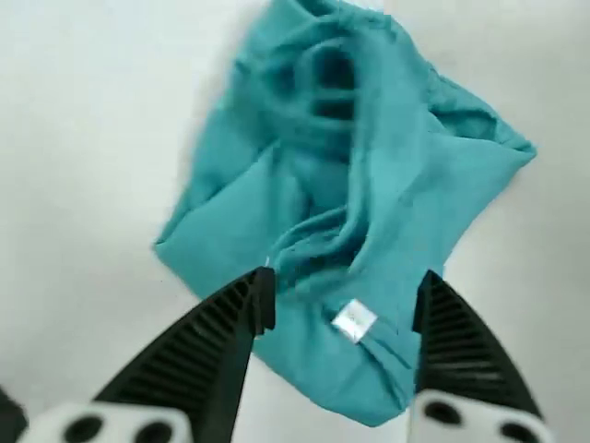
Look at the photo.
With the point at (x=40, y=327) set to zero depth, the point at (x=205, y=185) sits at -4.0 cm.
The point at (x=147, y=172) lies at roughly 22.6 cm from the camera.
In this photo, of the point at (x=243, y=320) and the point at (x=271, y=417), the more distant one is the point at (x=271, y=417).
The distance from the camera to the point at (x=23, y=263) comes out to 25.0 cm.
